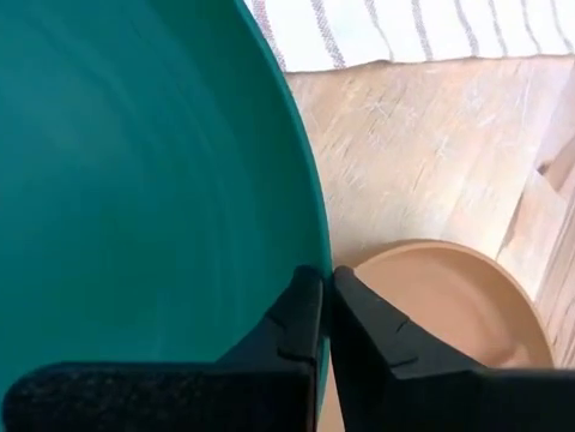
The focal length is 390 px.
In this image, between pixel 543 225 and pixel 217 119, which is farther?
pixel 543 225

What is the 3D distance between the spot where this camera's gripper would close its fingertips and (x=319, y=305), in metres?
0.028

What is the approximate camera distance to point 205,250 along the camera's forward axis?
0.126 meters

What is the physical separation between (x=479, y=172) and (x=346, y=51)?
104 millimetres

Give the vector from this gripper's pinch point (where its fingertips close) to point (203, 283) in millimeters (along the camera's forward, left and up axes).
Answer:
(17, 34, -2)

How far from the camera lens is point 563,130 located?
0.264 meters

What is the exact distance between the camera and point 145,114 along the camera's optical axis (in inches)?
4.72

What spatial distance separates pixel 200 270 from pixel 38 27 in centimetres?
8.8

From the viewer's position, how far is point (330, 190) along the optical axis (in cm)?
17.5

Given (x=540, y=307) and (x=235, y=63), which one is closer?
(x=235, y=63)

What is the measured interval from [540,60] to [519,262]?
0.134 meters

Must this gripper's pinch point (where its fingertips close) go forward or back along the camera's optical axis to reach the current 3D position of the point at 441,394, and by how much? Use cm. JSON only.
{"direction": "back", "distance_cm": 6.7}

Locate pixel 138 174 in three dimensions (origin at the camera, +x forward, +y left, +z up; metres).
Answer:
(0.124, 0.048, 0.013)

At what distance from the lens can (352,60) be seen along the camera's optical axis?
0.601 ft

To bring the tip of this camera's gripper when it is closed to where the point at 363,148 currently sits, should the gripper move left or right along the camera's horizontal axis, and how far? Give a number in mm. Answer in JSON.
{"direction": "right", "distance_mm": 29}

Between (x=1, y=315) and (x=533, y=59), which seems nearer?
(x=1, y=315)

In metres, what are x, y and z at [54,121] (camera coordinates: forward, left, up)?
(0.118, 0.072, 0.029)

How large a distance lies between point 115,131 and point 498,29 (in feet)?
0.766

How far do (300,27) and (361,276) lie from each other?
113 mm

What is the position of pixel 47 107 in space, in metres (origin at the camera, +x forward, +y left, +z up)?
(0.117, 0.074, 0.033)

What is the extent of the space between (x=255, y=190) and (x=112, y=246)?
0.171 ft

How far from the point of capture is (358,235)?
0.180 m

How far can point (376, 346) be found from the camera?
0.064 meters

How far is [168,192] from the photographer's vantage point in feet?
0.408

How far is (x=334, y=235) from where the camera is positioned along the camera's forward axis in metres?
0.174
